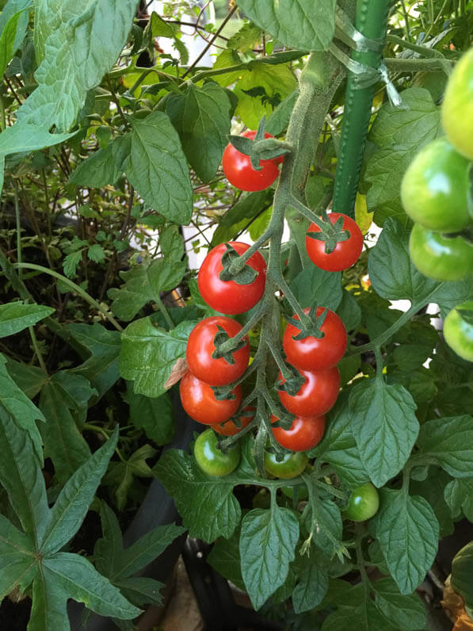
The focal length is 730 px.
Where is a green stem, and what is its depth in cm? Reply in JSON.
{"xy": [72, 288], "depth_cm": 45.3}
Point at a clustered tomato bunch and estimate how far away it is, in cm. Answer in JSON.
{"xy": [299, 341], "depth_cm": 30.9}
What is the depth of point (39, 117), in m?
0.296
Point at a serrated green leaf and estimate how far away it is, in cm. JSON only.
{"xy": [398, 150], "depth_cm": 32.7}
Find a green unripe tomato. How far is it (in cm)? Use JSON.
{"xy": [215, 455], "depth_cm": 37.3}
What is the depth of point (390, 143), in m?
0.329
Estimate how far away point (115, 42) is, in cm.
26.8
